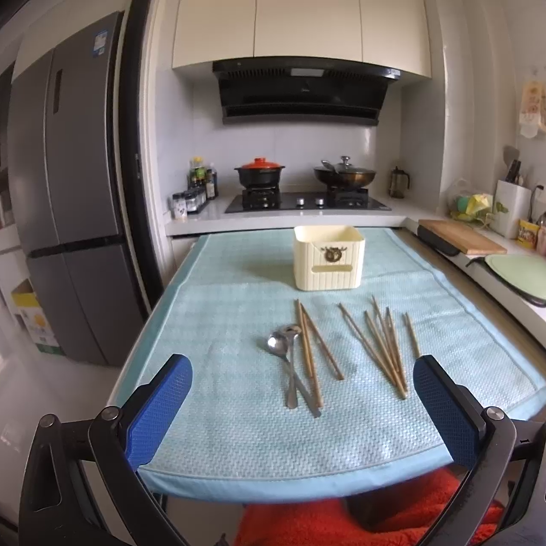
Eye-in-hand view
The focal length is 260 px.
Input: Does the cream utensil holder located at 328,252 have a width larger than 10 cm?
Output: yes
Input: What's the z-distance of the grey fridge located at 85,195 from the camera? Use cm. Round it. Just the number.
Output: 78
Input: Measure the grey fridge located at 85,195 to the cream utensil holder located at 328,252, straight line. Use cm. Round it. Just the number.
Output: 103
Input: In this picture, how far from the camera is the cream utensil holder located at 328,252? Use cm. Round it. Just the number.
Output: 58
